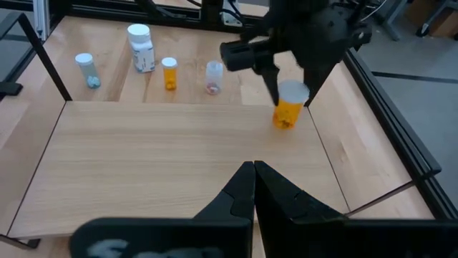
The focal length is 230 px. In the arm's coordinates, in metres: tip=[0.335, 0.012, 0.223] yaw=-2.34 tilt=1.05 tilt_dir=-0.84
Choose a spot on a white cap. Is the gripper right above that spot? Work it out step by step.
White cap: pixel (293, 91)
Where the gripper would land: (218, 255)
Offset right in the picture ≈ 0.093 m
Offset up in the picture ≈ 0.194 m
Picture right, in the arm's axes = (cos(yaw), sin(yaw)) = (cos(-2.34), sin(-2.34)) = (-0.696, -0.718)
Picture up, in the arm's axes = (-sin(yaw), cos(yaw)) = (0.718, -0.696)
Move = offset right × picture right + offset up × picture up = 0.093 × (-0.696, -0.718) + 0.194 × (0.718, -0.696) = (0.075, -0.202) m
Target = tip + move = (0.335, 0.012) + (0.075, -0.202) = (0.410, -0.190) m
Distance to move = √(0.075² + (-0.202)²) = 0.215 m
Lined up (within 0.02 m)? 0.215 ≥ 0.02, so no
